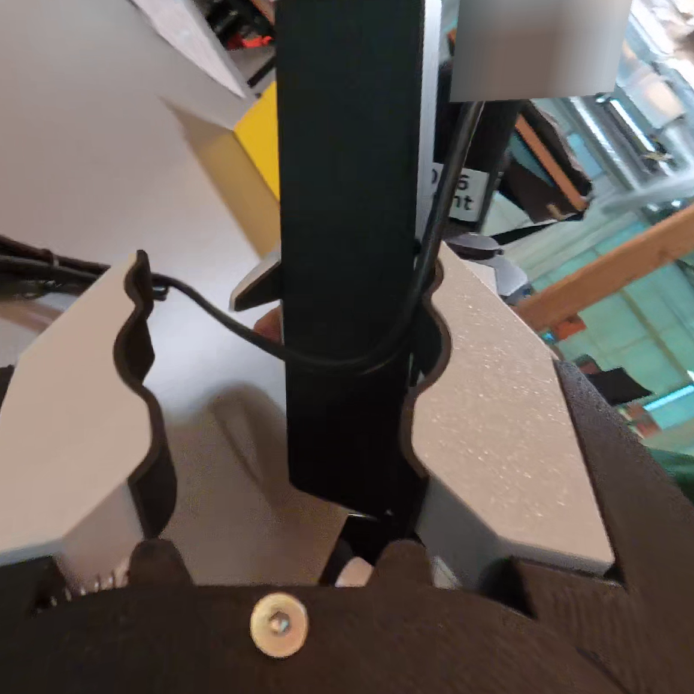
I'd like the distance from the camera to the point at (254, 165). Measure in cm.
Roughly 50.5 centimetres.
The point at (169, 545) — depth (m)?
Its depth is about 0.062 metres.
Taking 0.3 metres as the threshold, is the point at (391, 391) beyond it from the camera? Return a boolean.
False
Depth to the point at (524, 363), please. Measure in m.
Its depth is about 0.096 metres.
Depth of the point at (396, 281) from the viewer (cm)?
That's 13.9 centimetres.
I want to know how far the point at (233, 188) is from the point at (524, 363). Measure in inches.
Around 14.6 inches.
